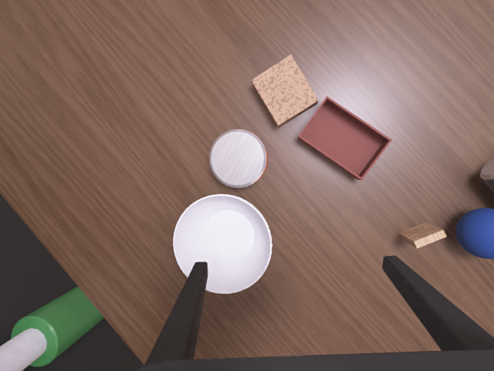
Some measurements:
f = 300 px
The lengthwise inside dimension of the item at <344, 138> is 10.2 cm.
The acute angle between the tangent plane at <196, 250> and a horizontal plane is 50 deg.
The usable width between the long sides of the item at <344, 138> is 6.2 cm.
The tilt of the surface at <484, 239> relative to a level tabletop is 35 deg.
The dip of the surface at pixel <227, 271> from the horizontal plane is 50 deg.
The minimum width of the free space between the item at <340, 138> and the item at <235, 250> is 11.6 cm.
